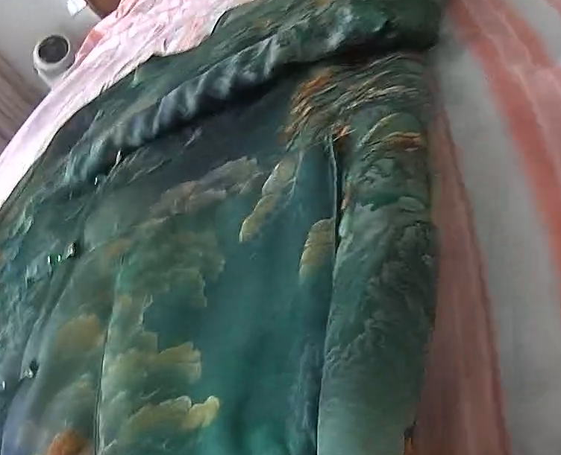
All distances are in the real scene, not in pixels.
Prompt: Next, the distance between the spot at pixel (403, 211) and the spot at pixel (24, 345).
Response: 26.6 cm

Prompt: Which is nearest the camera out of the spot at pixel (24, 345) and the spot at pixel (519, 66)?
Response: the spot at pixel (519, 66)

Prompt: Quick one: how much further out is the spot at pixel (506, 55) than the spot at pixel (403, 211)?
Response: 10.1 cm

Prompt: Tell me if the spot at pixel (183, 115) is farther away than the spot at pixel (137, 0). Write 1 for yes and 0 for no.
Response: 0

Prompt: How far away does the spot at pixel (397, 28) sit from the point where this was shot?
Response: 25.3 cm

